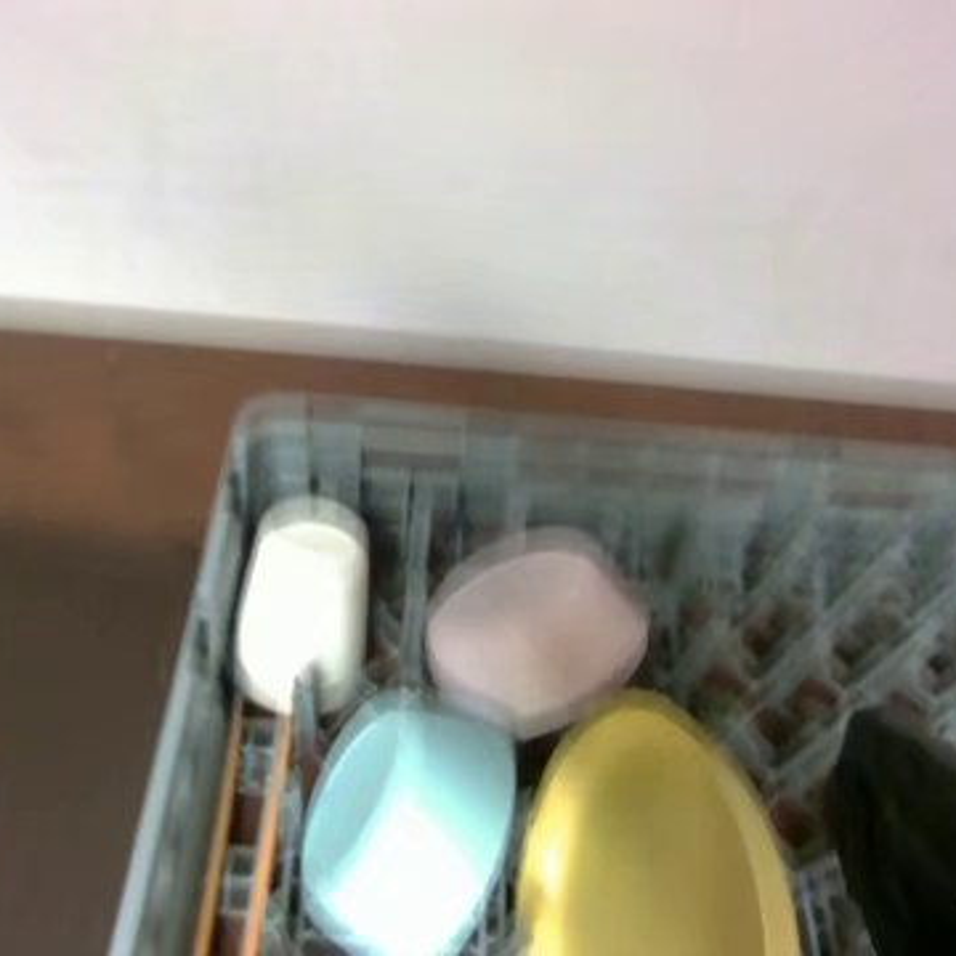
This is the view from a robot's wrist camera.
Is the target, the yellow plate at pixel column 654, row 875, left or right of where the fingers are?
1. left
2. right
2. right

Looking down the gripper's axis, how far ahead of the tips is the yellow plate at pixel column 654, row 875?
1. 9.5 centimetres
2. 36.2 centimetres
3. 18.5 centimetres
3. 18.5 centimetres

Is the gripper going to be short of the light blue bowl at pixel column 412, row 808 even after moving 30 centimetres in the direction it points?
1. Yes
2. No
2. No

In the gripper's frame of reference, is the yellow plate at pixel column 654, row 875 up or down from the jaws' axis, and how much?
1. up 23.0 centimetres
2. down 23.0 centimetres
2. down 23.0 centimetres

